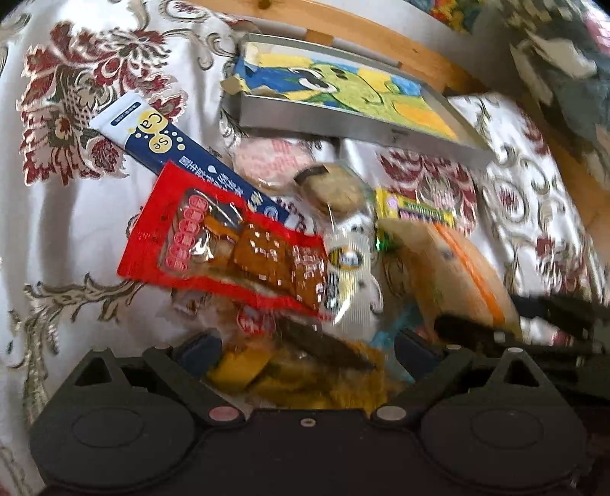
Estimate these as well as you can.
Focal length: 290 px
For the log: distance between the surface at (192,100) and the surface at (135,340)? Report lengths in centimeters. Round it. About 19 cm.
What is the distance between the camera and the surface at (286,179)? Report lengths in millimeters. It's about 217 mm away.
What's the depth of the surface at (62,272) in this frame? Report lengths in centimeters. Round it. Its depth is about 10 cm.
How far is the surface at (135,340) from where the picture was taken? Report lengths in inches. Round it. Looks like 5 in.
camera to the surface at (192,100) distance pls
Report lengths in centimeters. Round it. Close to 19 cm.
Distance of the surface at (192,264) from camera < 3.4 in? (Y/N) N
